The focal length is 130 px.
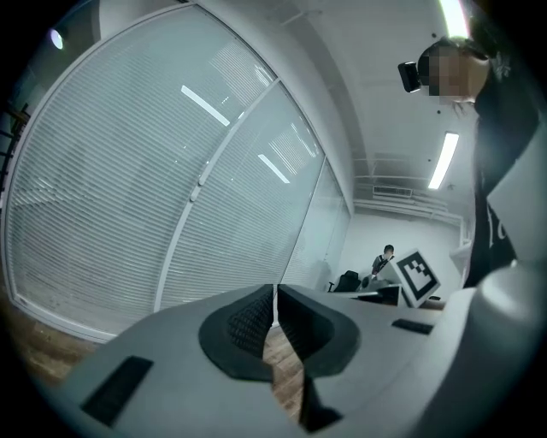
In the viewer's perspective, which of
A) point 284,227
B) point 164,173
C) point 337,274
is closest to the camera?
point 164,173

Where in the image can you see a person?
[387,255]

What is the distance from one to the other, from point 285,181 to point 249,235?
619mm

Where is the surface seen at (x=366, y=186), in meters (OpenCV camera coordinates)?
(2.688, -0.982, 3.276)

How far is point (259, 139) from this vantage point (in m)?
0.936

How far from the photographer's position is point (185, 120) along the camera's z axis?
1.792 ft

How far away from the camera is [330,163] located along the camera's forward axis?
6.130 feet

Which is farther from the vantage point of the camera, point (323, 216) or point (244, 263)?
point (323, 216)

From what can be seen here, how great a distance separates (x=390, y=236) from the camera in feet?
9.358

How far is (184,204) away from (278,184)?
0.793 metres

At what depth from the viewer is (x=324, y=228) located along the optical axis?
82.03 inches

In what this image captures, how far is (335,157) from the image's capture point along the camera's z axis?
1981mm

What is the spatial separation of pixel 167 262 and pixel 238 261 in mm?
505

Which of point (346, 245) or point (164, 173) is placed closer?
point (164, 173)

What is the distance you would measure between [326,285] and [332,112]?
12.120ft

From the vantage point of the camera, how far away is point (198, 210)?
716 millimetres

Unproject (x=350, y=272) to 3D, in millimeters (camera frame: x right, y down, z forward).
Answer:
(2041, 1431, 3036)

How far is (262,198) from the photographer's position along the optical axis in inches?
41.81
